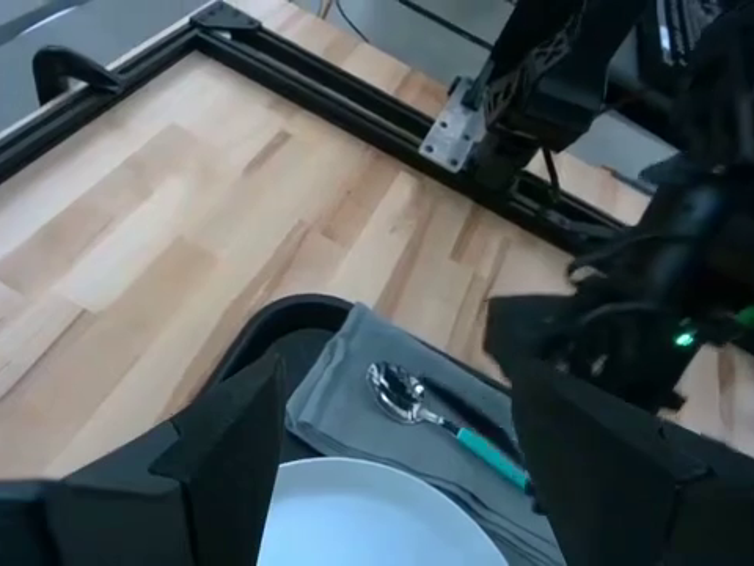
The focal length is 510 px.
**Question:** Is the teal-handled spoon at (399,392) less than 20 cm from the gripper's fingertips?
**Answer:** nope

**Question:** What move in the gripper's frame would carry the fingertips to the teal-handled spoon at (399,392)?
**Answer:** 2.5 cm to the right, 15.7 cm down, 24.9 cm forward

